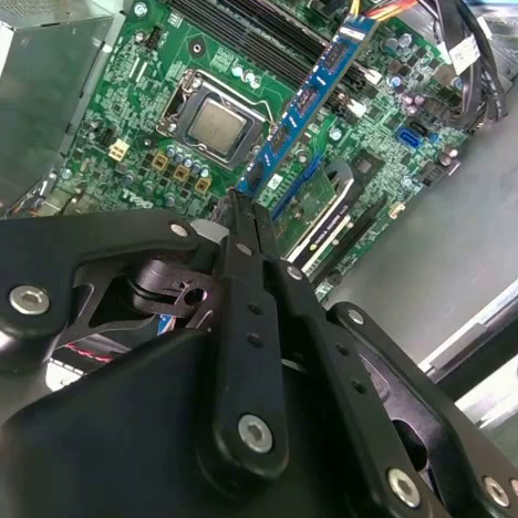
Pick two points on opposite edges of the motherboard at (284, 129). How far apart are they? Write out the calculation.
Real size: about 25.3 cm
Endpoints: (102, 77), (445, 175)
Size in pixels = sqrt((445 - 102)^2 + (175 - 77)^2) = 357 px
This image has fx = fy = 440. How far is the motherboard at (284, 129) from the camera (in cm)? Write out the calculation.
Distance from the camera = focal length * real size / size in pixels = 440 * 25.3 / 357 = 31.2 cm
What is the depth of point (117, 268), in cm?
10.3
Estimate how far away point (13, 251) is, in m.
0.081
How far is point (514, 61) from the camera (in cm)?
28.4
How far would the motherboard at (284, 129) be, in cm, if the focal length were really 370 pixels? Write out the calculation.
Distance from the camera = focal length * real size / size in pixels = 370 * 25.3 / 357 = 26.2 cm
